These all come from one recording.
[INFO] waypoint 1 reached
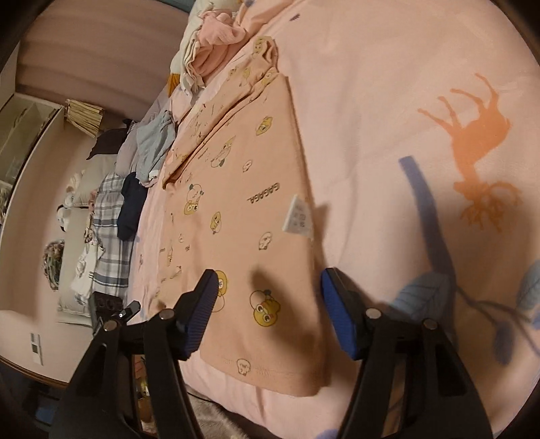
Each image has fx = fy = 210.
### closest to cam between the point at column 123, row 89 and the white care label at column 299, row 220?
the white care label at column 299, row 220

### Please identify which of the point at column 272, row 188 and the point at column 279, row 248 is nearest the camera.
the point at column 279, row 248

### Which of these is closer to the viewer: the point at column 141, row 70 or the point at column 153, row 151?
the point at column 153, row 151

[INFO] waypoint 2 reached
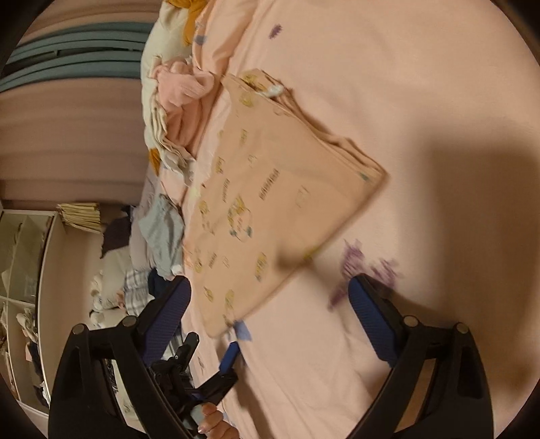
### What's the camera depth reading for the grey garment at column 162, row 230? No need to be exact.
approximately 61 cm

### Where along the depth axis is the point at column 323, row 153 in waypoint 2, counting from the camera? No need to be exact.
approximately 13 cm

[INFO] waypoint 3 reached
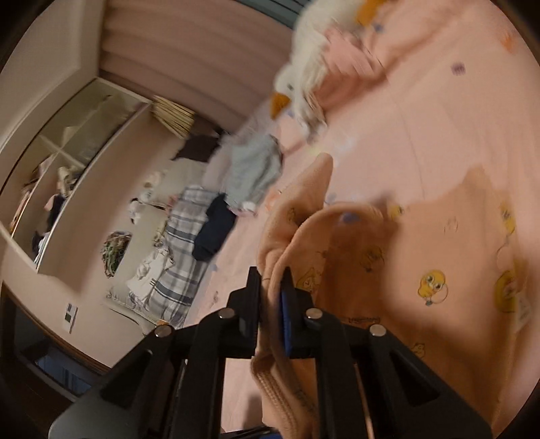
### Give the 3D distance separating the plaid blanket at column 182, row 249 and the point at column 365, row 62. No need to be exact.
approximately 97 cm

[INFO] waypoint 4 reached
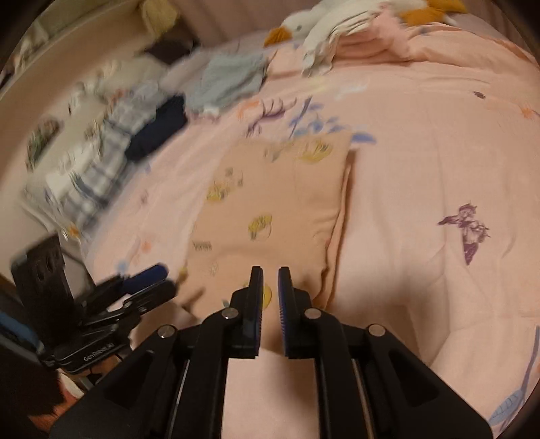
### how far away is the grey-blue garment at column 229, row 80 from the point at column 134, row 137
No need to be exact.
approximately 41 cm

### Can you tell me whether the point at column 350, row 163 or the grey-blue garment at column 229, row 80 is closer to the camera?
the point at column 350, row 163

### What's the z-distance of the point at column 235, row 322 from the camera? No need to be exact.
approximately 8 cm

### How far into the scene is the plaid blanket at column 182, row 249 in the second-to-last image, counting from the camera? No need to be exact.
approximately 91 cm

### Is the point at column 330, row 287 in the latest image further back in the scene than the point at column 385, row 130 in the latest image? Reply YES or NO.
NO

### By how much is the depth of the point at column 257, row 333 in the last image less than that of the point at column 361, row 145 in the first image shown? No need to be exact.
3 cm

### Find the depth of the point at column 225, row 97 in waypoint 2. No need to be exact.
approximately 31 cm

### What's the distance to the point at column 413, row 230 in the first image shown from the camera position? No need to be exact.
approximately 8 cm

